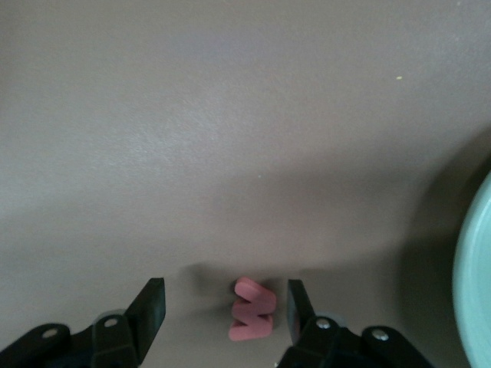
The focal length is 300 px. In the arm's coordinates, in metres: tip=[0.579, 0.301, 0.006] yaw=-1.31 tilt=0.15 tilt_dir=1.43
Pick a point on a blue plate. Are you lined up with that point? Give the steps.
Blue plate: pixel (472, 256)
Going straight down, the gripper lands at: (231, 285)
Gap right in the image ≈ 0.116 m
Gap up in the image ≈ 0.028 m
Image right, in the arm's axes = (cos(yaw), sin(yaw)) = (cos(-1.31), sin(-1.31)) = (0.258, -0.966)
Image up, in the arm's axes = (-sin(yaw), cos(yaw)) = (0.966, 0.258)
Move = gap right × image right + gap up × image up = 0.116 × (0.258, -0.966) + 0.028 × (0.966, 0.258) = (0.057, -0.105) m
New position = tip + move = (0.579, 0.301) + (0.057, -0.105) = (0.636, 0.196) m
Length of the move = √(0.057² + (-0.105)²) = 0.119 m
Lined up (within 0.02 m)? 0.119 ≥ 0.02, so no
